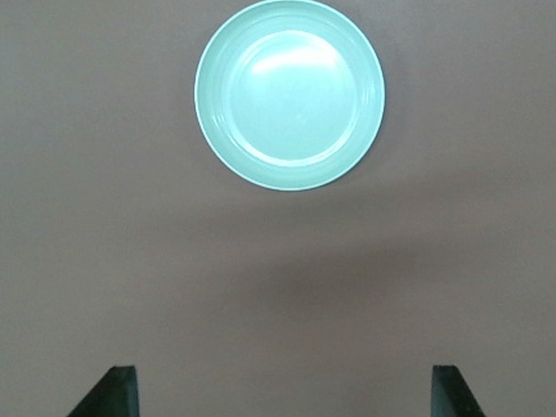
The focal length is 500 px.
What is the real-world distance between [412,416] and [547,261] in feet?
0.812

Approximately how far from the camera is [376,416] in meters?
0.613

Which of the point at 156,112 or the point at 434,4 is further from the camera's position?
the point at 156,112

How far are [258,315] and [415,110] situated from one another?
0.299 meters

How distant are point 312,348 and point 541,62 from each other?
0.412 metres

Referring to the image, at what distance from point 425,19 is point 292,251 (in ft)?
0.958

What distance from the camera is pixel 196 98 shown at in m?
0.525

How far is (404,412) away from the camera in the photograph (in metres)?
0.607

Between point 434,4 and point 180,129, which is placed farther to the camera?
point 180,129

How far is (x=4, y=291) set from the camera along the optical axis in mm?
631

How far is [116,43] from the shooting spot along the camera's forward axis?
0.548 m

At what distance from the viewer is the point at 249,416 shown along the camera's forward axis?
2.076 feet

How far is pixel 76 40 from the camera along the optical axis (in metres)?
0.552

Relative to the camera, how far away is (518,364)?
0.578 m

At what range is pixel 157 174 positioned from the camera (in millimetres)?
576

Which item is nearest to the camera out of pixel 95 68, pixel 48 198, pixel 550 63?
pixel 550 63

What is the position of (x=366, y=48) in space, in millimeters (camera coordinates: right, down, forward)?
(90, -164, 498)

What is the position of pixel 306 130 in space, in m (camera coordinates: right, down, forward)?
(0.032, -0.085, 0.538)

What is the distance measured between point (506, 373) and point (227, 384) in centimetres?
33.8

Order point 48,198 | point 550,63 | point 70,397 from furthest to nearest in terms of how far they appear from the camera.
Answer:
point 70,397 > point 48,198 > point 550,63

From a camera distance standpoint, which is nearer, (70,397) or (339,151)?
(339,151)

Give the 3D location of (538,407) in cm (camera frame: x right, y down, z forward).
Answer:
(31.6, 24.2, 58.8)

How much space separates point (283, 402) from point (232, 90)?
0.378 metres
